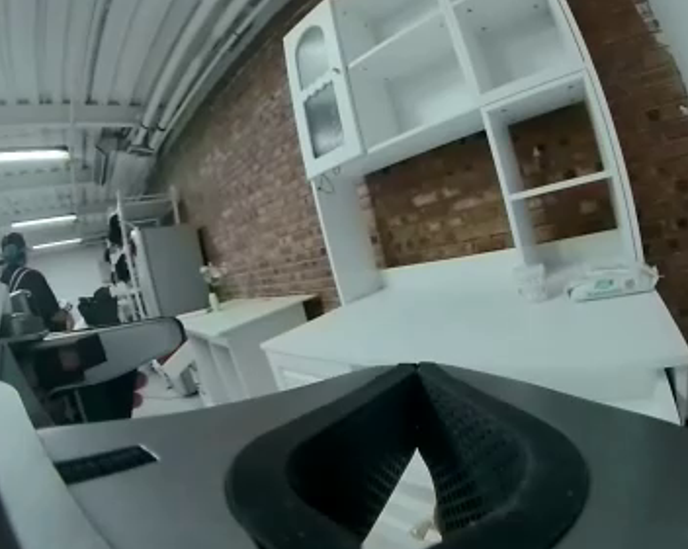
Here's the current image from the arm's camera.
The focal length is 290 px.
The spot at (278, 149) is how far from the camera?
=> 168 cm
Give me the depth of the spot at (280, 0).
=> 139 cm
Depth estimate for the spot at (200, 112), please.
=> 237 cm
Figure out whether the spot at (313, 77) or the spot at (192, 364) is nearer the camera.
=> The spot at (313, 77)
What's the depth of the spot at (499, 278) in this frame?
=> 86 cm
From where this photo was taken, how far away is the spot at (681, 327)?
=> 58 cm
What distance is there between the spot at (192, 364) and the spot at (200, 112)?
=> 203 cm
